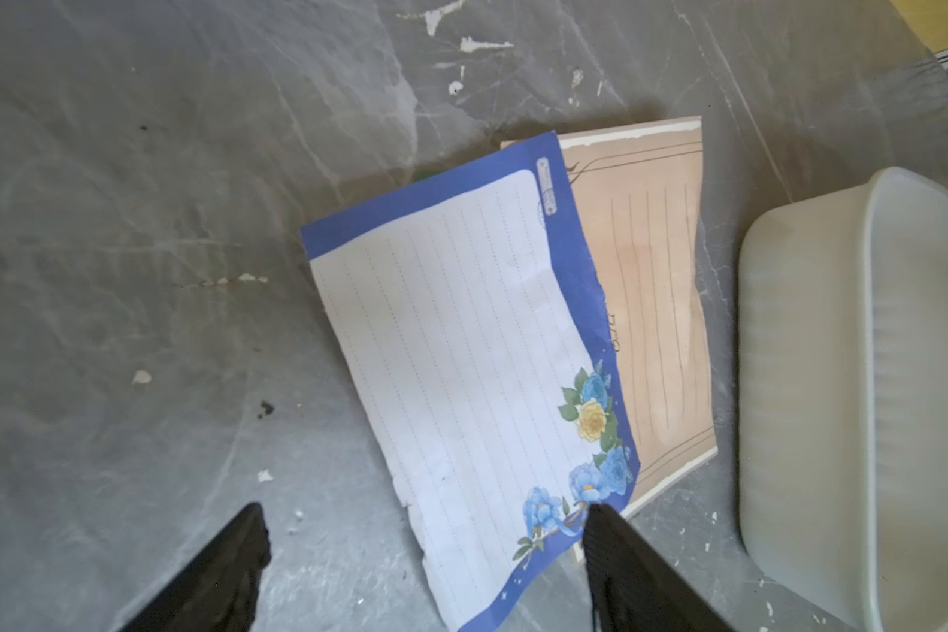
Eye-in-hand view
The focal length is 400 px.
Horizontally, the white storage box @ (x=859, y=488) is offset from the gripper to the right.
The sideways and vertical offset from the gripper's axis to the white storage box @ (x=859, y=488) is 0.217 meters right and 0.080 meters down.
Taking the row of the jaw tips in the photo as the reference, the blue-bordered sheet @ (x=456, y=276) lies above it.
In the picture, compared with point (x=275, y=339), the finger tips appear lower.
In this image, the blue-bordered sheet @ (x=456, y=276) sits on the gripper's right.
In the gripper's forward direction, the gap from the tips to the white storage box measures 0.075 meters.
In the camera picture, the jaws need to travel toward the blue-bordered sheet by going up.
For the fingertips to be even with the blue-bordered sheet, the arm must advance 0.090 meters.
